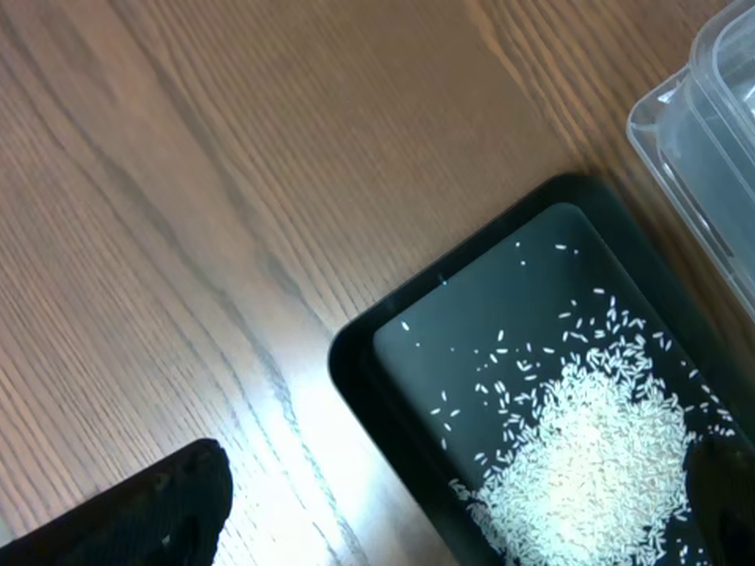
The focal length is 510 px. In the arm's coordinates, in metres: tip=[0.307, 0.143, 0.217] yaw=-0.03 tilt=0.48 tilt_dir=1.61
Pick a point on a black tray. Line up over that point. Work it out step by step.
Black tray: pixel (409, 352)
Where the gripper would land: (463, 347)
Gap right in the image ~ -0.034 m
Gap up in the image ~ -0.004 m
Image right, in the arm's axes = (cos(yaw), sin(yaw)) = (cos(-0.03), sin(-0.03)) = (1.000, -0.030)
Image up, in the arm's axes = (-sin(yaw), cos(yaw)) = (0.030, 1.000)
Move = gap right * image right + gap up * image up = -0.034 * (1.000, -0.030) + (-0.004) * (0.030, 1.000) = (-0.034, -0.003) m
New position = tip + move = (0.307, 0.143) + (-0.034, -0.003) = (0.273, 0.140) m
Length of the move = sqrt((-0.034)**2 + (-0.003)**2) = 0.034 m
Lined up already (within 0.02 m)? 0.034 >= 0.02, so no
